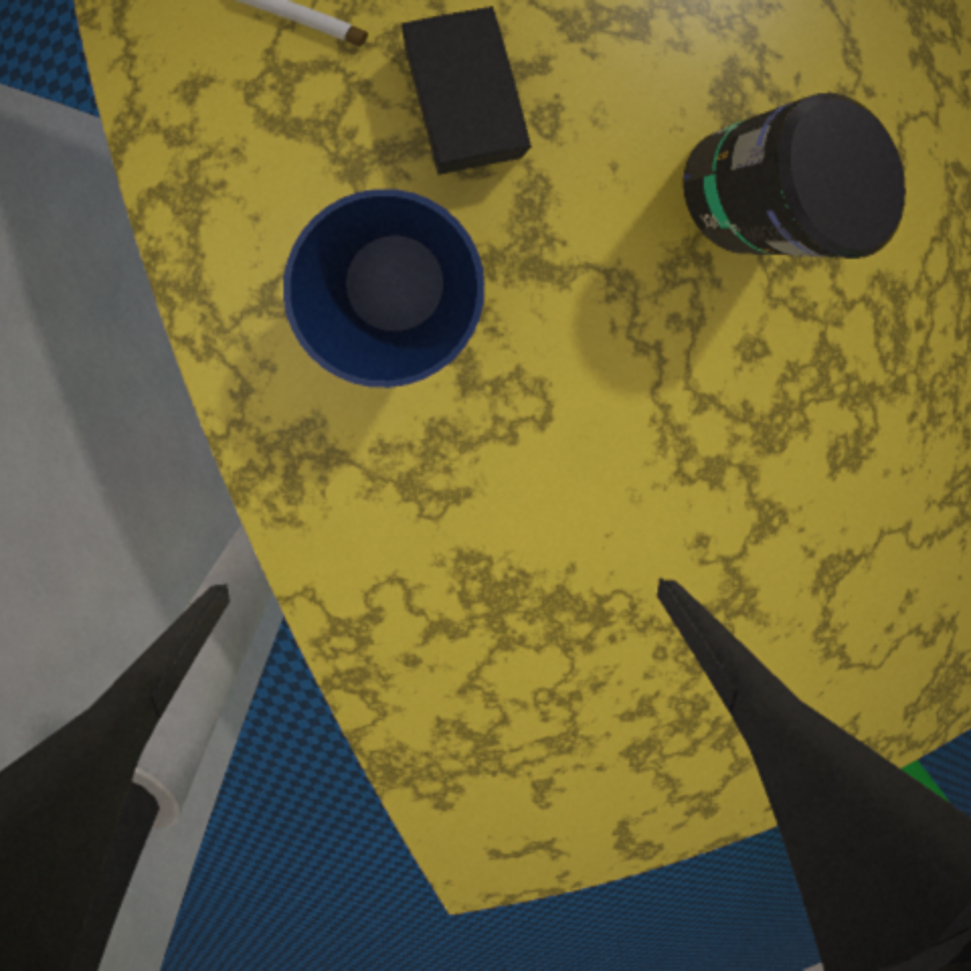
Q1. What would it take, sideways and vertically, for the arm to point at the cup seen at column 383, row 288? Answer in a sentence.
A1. To center the cup seen at column 383, row 288 on the tool axis, the gripper moves 3.0 cm to the left and 5.5 cm up.

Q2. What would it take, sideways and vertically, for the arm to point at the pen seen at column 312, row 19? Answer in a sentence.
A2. To center the pen seen at column 312, row 19 on the tool axis, the gripper moves 6.8 cm to the left and 20.8 cm up.

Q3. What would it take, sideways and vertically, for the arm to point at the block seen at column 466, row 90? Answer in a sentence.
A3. To center the block seen at column 466, row 90 on the tool axis, the gripper moves 1.2 cm to the right and 15.4 cm up.

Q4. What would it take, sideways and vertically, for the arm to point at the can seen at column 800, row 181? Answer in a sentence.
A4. To center the can seen at column 800, row 181 on the tool axis, the gripper moves 14.4 cm to the right and 10.9 cm up.

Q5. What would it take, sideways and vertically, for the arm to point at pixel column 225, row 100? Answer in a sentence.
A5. To center pixel column 225, row 100 on the tool axis, the gripper moves 11.8 cm to the left and 16.8 cm up.

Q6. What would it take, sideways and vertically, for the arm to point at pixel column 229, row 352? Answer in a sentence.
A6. To center pixel column 229, row 352 on the tool axis, the gripper moves 11.9 cm to the left and 2.2 cm up.

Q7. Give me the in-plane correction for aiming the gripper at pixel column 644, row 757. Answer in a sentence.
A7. In the plane at right angles to the fingers, the tool must move to align with pixel column 644, row 757 by 16.5 cm to the right and 29.2 cm down.

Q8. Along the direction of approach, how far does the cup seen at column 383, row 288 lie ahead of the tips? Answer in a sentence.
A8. The approach-axis offset between the TCP and the cup seen at column 383, row 288 is 22.7 cm.

